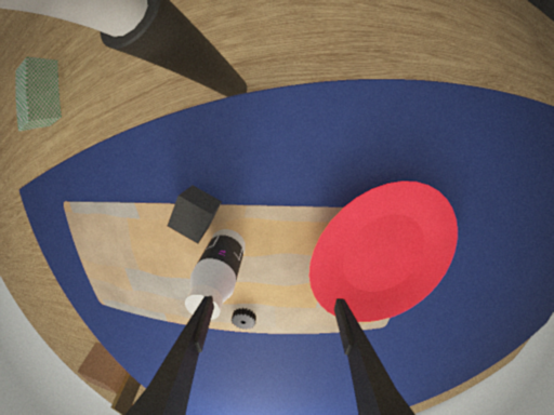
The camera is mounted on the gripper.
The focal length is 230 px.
Between the spot at pixel (x=421, y=62) and the bottle at (x=216, y=270), the lens is nearest to the bottle at (x=216, y=270).
Measured in 3D, the distance from the bottle at (x=216, y=270) to the gear at (x=243, y=319) is 14.9 cm.
Checking the block at (x=193, y=213) against the plate at (x=384, y=251), the one with less depth is the block.
From the lens, the gear at (x=243, y=319) is about 29.2 cm away.
Comparing the spot at pixel (x=253, y=75) with the spot at pixel (x=373, y=139), the nearer to the camera is the spot at pixel (x=373, y=139).
Measured from the camera, the spot at pixel (x=276, y=345) is 33.5 cm away.
Measured from the camera, the spot at pixel (x=321, y=161) is 22.8 cm away.
From the viewpoint of this photo, the spot at pixel (x=288, y=280) is 28.1 cm away.
